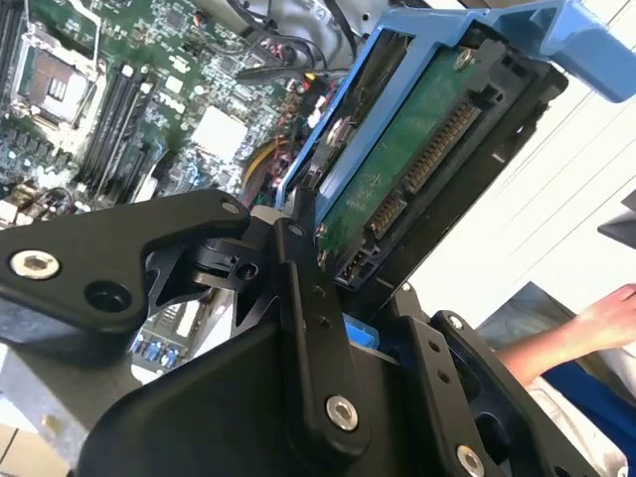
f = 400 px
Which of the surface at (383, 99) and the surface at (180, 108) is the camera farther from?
surface at (180, 108)
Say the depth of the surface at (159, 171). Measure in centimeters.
39.1
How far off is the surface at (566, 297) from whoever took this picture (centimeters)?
73.8
